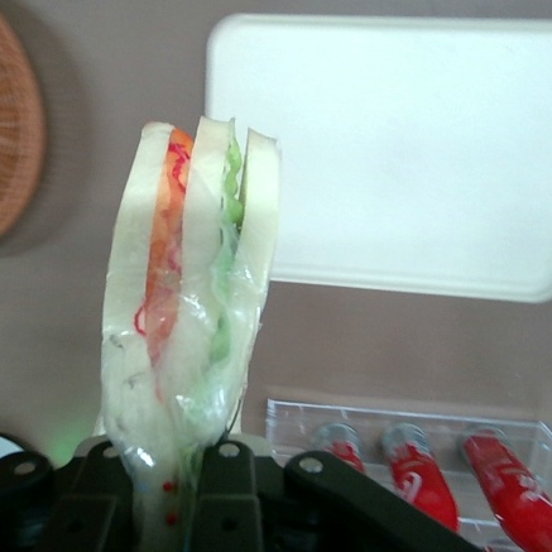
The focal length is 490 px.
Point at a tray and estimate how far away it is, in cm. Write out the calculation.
Position in the image: (420, 148)
Edge pixels: (409, 292), (414, 19)
Size in pixels = √((414 − 409)² + (292 − 19)²) = 273 px
Physical size ≈ 27.1 cm
Distance from the camera = focal length × physical size / size in pixels = 490 × 27.1 / 273 = 48.6 cm
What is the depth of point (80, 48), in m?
0.506
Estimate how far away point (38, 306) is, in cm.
59.5
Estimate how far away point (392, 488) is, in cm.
56.9
